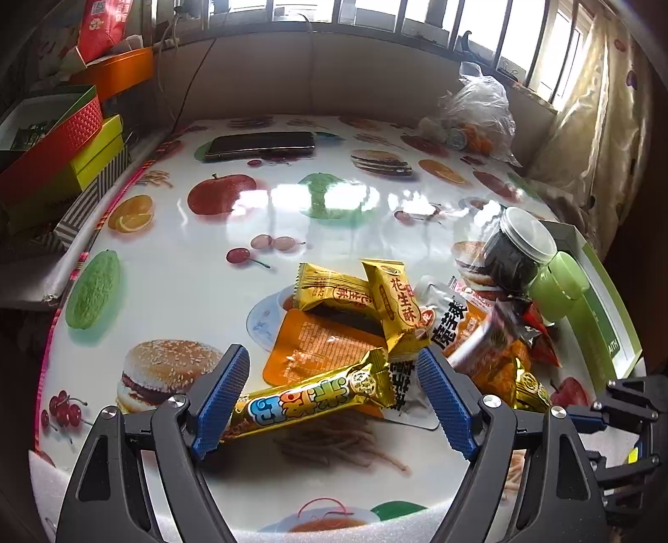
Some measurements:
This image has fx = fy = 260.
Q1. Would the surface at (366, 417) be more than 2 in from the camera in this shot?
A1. Yes

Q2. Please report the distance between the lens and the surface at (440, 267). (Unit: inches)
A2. 9.1

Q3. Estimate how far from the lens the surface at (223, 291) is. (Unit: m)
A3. 0.187

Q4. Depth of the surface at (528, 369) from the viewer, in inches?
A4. 6.1

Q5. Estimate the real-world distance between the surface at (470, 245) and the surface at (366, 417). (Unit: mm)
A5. 213

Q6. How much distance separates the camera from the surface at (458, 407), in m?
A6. 0.070

